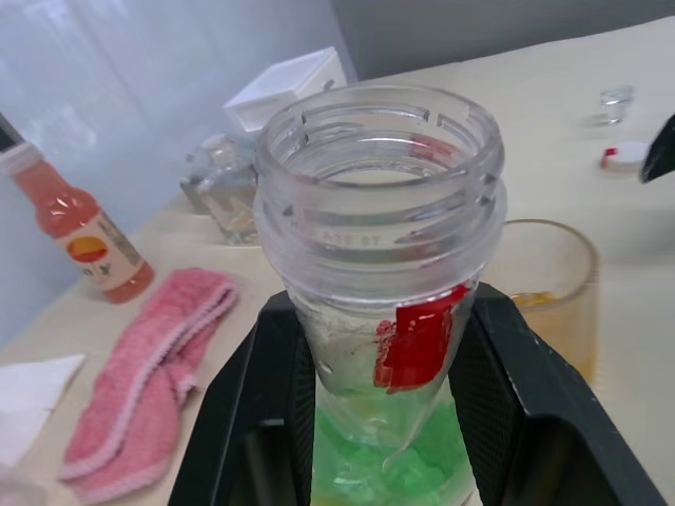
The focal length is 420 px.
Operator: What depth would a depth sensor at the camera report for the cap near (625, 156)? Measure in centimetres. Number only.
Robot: 37.0
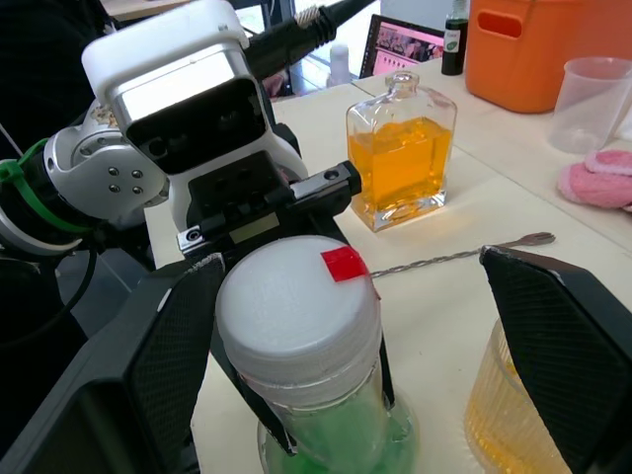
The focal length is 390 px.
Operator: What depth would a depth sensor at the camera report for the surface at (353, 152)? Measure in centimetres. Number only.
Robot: 36.8
